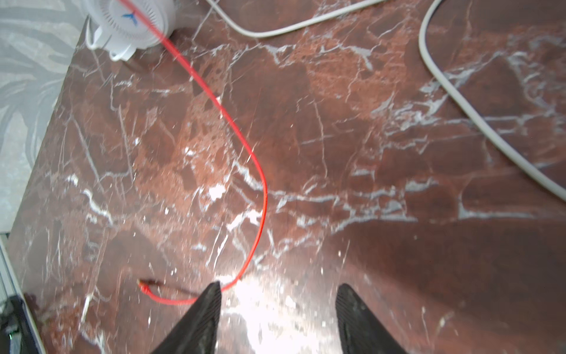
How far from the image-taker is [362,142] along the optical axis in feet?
0.50

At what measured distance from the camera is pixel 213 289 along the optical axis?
3.43 inches

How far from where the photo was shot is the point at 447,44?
5.46 inches

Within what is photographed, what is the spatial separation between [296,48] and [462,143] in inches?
6.04

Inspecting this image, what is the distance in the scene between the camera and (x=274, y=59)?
0.666ft

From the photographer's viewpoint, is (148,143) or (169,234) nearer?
(169,234)

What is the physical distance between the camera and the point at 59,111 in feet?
1.46

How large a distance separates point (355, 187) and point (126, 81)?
39.2 cm

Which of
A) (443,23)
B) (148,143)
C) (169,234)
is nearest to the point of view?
(443,23)

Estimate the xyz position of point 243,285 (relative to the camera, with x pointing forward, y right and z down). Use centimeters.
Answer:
(18.0, -2.9, 9.0)

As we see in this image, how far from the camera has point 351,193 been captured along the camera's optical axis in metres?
0.15

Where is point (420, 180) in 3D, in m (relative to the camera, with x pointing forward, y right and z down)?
(0.134, 0.097, 0.001)

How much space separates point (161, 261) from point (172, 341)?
20.0 cm

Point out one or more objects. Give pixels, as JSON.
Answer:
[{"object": "red cable", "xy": [266, 197]}]

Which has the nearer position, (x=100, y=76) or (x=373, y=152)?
(x=373, y=152)

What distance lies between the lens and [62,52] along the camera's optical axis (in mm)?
493

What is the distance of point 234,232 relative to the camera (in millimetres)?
193

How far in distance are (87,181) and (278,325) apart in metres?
0.38
